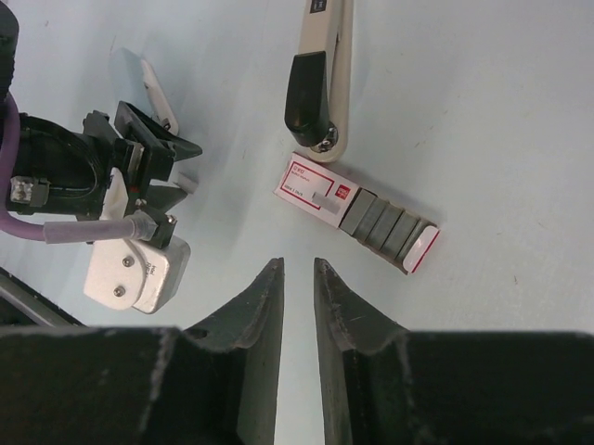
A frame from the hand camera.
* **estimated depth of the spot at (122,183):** 22.5 centimeters.
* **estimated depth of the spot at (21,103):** 50.8 centimeters.
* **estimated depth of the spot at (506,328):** 24.3 centimeters.
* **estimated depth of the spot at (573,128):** 23.8 centimeters.
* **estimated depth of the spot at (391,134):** 28.7 centimeters.
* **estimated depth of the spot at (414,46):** 28.7 centimeters.
